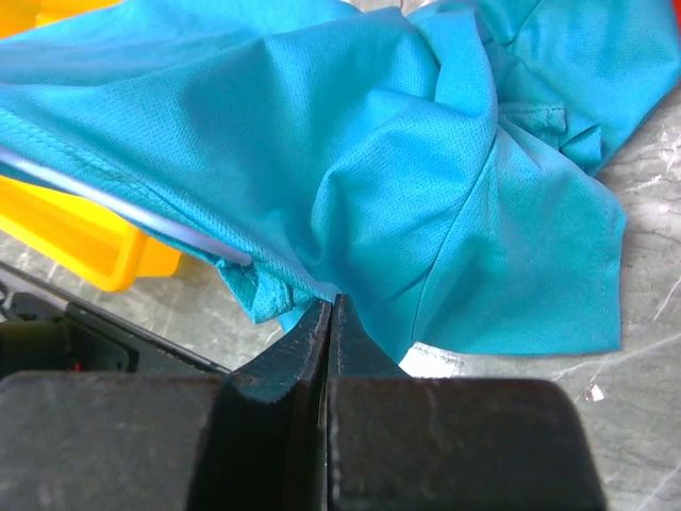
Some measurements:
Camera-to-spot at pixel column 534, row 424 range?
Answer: 0.032 m.
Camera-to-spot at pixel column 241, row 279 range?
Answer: 0.142 m.
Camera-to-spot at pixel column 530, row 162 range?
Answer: 0.170 m.
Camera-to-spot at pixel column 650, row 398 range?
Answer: 0.212 m.
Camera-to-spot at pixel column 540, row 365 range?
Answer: 0.235 m.
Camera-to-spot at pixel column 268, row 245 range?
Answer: 0.138 m.
